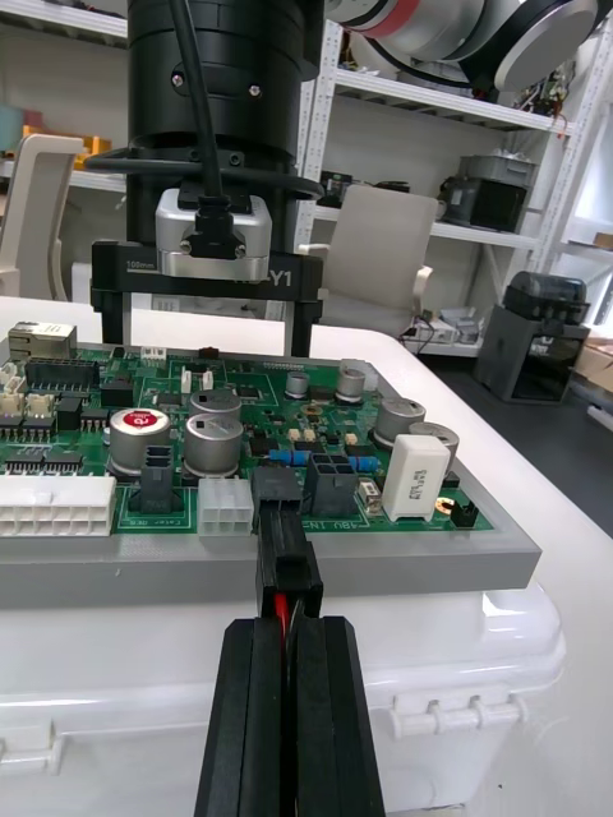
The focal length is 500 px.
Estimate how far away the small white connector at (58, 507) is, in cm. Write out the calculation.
True size ≈ 1.6 cm
Endpoints: (58, 475), (58, 535)
Size in the image = 535 - 475 = 60 px
Depth = focal length * true size / size in the image = 500 * 1.6 / 60 = 13.3 cm
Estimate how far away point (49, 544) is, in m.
0.123
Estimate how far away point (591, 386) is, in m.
2.839
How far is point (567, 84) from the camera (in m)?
2.627
